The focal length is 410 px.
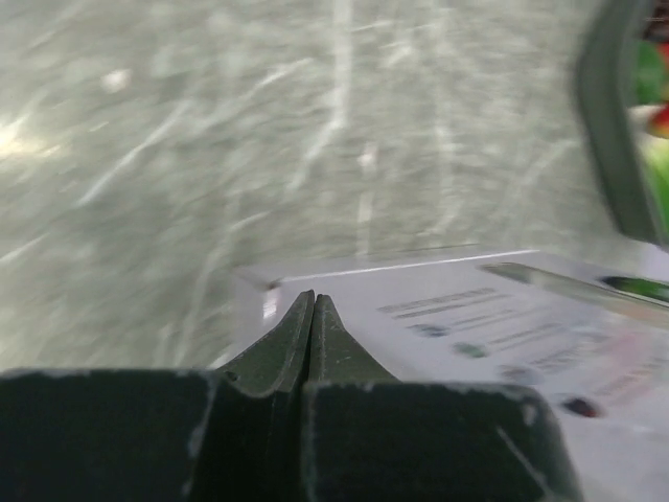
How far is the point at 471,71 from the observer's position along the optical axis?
0.372 metres

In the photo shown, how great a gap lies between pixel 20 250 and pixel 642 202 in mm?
638

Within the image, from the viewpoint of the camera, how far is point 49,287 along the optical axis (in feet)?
0.698

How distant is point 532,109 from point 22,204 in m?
0.453

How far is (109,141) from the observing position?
21.8 centimetres

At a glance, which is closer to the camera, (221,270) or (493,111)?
(221,270)

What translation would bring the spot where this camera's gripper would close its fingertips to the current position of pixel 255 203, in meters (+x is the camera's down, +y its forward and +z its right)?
(-0.051, 0.122, -0.045)

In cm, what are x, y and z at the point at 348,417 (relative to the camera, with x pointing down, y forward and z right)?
(1.3, 3.2, 0.1)

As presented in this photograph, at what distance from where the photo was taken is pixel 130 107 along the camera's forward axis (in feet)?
0.728

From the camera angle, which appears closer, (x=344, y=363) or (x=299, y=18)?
(x=344, y=363)

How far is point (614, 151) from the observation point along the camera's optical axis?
48.5cm

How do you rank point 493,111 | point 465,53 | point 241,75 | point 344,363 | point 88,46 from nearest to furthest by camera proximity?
point 344,363, point 88,46, point 241,75, point 465,53, point 493,111

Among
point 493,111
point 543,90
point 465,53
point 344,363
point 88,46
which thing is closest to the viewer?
point 344,363

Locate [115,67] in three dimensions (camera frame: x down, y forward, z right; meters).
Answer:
(-0.099, 0.215, -0.116)

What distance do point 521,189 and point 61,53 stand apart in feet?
1.371

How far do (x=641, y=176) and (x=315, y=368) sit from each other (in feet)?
1.837

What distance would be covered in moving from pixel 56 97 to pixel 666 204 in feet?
2.206

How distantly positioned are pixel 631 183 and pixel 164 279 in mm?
550

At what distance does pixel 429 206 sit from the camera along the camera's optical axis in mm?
366

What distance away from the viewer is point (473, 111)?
38.1 centimetres

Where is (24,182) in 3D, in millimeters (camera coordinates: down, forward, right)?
(-35, 201, -153)

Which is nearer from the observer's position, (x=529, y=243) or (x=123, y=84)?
(x=123, y=84)

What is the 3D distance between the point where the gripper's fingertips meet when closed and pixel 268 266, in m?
0.132

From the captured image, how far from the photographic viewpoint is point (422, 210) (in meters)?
0.361

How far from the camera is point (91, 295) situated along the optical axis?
22.5cm

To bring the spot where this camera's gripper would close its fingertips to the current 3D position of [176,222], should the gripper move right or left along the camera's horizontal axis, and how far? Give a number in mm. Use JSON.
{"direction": "left", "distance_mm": 88}

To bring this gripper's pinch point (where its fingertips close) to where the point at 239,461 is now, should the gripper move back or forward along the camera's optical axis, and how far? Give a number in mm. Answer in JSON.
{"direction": "back", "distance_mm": 104}
